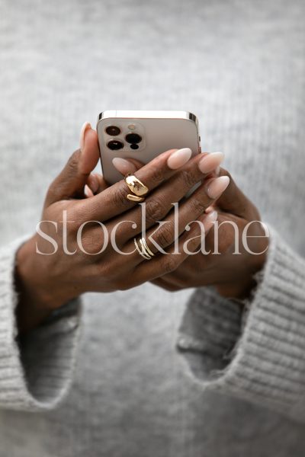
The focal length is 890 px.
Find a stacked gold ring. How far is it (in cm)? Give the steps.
Position in the image: (136, 188)
Edges: (129, 173), (142, 201)
Apparent size = sqrt((142 - 129)^2 + (201 - 173)^2) = 31 px
Actual size ≈ 2.1 cm
Distance from the camera = focal length * actual size / apparent size = 890 * 2.1 / 31 = 60.3 cm
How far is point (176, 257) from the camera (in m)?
0.63
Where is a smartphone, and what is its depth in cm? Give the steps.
Position in the image: (143, 136)
Edges: (99, 145), (198, 126)
Apparent size = sqrt((198 - 99)^2 + (145 - 126)^2) = 101 px
Actual size ≈ 7.0 cm
Distance from the camera = focal length * actual size / apparent size = 890 * 7.0 / 101 = 61.7 cm
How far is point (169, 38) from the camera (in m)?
0.89
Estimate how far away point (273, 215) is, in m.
0.85
